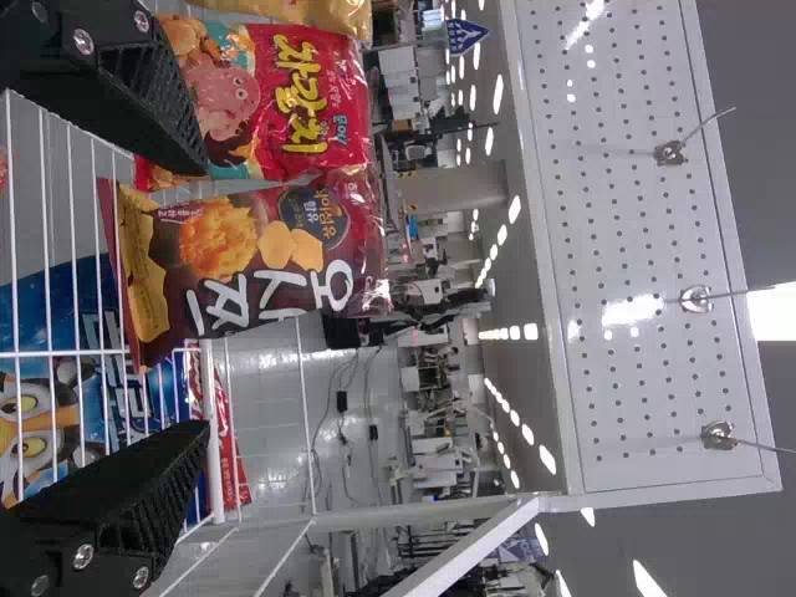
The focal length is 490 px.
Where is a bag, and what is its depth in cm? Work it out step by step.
Location: (277, 90)
Opposite edges: (264, 25), (264, 178)
Span in the image = 178 − 25 = 153 px
Real span ≈ 15.2 cm
Distance from the camera = focal length × real span / span in the image = 490 × 15.2 / 153 = 48.7 cm
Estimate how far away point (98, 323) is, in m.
0.43
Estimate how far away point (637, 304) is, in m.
0.47
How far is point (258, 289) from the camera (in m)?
0.41
